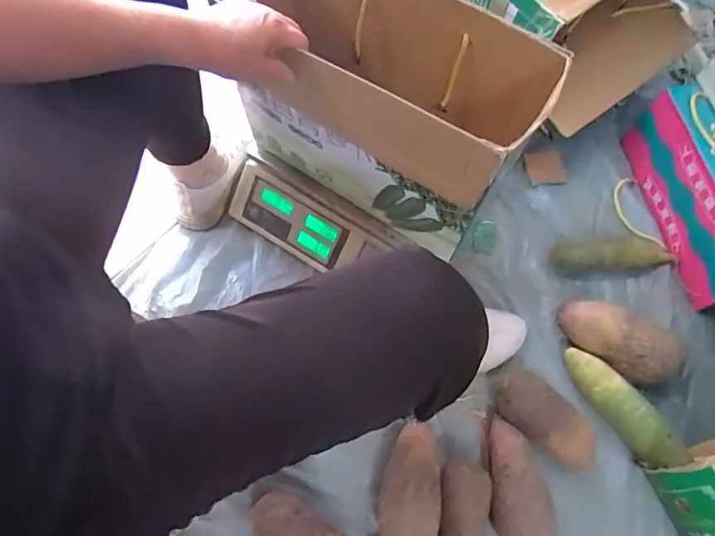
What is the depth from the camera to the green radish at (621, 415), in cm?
68.5
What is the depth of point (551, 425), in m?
0.638
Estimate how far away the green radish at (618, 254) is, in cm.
76.9
